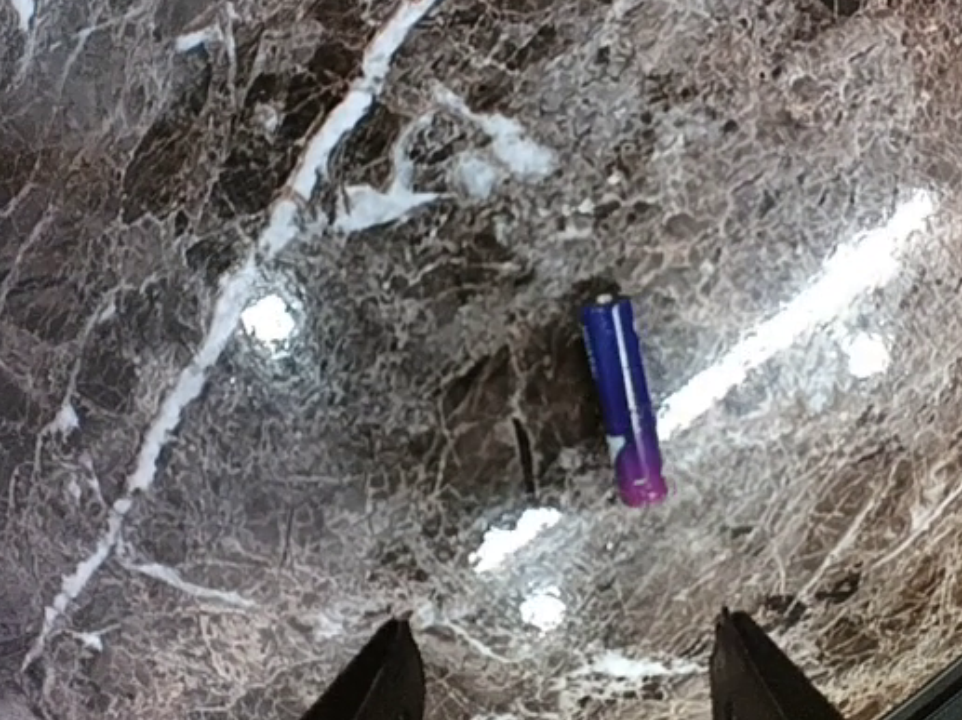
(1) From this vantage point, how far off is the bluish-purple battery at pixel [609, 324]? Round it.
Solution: About 5 inches.
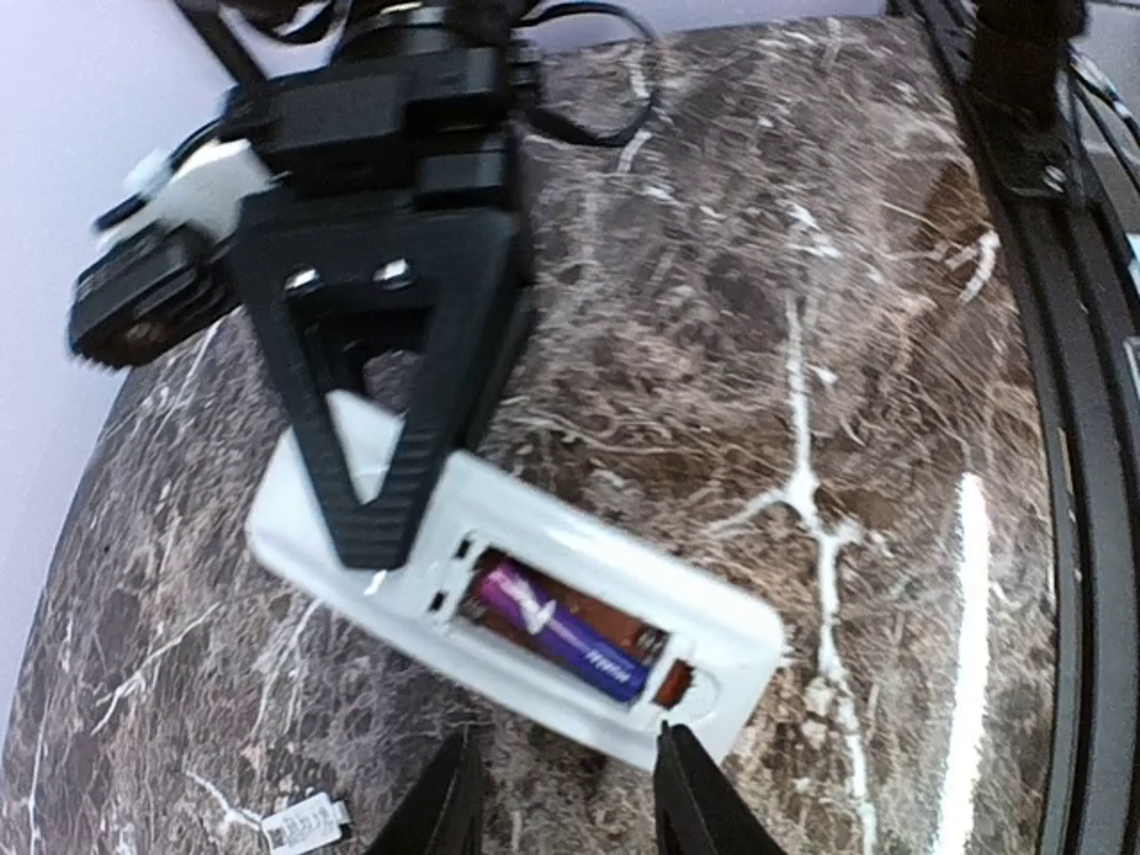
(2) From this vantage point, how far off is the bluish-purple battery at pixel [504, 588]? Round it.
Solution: About 5 inches.
